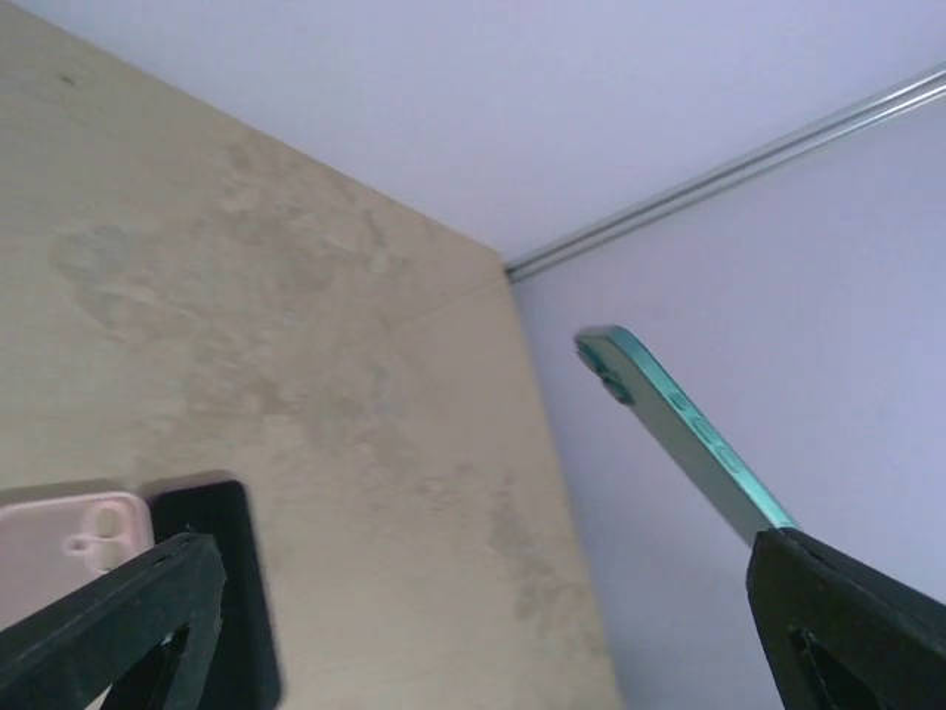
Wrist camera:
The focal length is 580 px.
- Tell me whether the jaws would still fall short of the pink case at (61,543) once pushed 230 mm along their axis. Yes or no?
- no
- What is the lateral distance, with direction, from the gripper tips to the pink case? No need to be exact.
- 215 mm left
